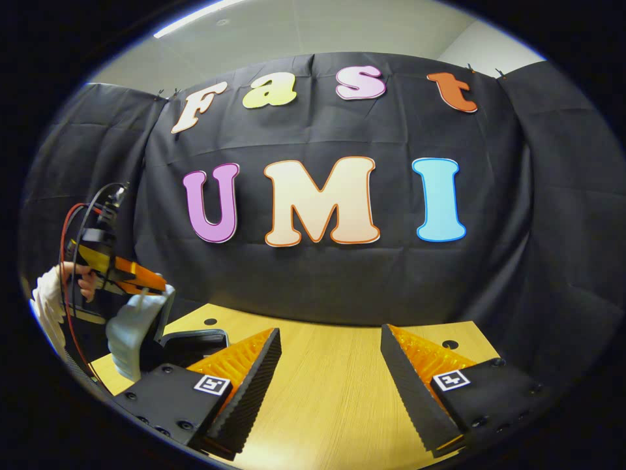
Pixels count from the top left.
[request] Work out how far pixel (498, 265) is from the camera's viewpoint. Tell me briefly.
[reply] The camera is separated from pixel (498, 265) by 0.522 m.
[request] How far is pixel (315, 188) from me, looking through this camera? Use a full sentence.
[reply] In this image, the depth of pixel (315, 188) is roughly 0.659 m.
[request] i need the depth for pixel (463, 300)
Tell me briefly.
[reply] Measured from the camera, pixel (463, 300) is 0.566 m away.
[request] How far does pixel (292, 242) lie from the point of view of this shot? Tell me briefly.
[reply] By my estimate, pixel (292, 242) is 0.668 m from the camera.
